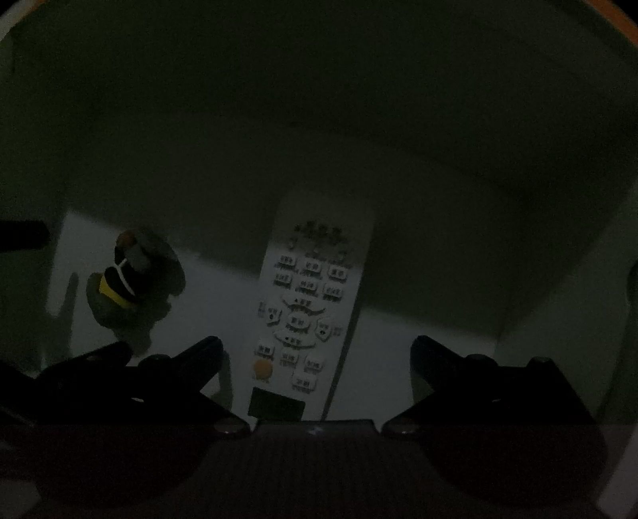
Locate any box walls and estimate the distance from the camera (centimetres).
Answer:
(x=359, y=119), 14 centimeters
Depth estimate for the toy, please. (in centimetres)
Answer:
15 centimeters.
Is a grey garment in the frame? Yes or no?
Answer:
No.
